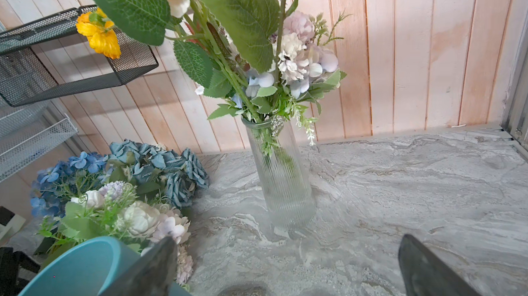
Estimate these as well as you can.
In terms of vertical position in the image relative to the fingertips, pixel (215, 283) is further down.
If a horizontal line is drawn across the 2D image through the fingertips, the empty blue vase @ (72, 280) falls below it.
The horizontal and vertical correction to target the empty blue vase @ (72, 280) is 15.8 cm left and 9.0 cm down.
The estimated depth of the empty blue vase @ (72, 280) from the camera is 16.9 cm.
